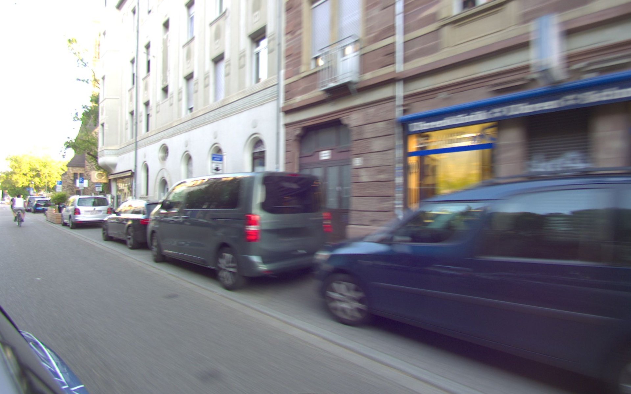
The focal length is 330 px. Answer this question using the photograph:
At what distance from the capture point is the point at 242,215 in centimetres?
488

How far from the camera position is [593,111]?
17.5ft

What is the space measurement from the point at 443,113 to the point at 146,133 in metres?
18.9

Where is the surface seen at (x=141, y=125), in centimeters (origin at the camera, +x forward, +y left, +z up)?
(2119, 1092, 440)

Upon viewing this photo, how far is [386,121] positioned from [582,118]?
355 centimetres

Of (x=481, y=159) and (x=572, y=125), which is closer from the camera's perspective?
(x=572, y=125)

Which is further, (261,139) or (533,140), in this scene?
(261,139)

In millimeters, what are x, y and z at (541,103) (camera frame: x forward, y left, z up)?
(5496, -3876, 1507)

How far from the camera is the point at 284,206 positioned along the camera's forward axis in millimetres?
5319

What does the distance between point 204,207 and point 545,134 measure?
19.9 ft

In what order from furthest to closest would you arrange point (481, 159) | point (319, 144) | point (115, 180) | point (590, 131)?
1. point (115, 180)
2. point (319, 144)
3. point (481, 159)
4. point (590, 131)

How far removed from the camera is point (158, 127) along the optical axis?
18.8 metres

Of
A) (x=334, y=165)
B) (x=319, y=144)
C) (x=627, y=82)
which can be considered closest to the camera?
(x=627, y=82)

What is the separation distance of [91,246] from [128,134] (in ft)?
50.8

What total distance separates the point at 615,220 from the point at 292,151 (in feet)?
27.8

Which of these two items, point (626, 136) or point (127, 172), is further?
point (127, 172)

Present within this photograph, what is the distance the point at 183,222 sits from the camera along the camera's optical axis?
639 centimetres

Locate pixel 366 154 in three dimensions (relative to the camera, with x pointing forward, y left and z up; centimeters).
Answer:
(806, -138, 100)

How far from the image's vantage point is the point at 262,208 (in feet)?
16.0

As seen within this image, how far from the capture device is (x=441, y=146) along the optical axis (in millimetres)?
7533

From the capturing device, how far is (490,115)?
6046 mm

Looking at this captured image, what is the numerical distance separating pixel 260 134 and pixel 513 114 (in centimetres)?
802

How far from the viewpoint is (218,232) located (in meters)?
5.31
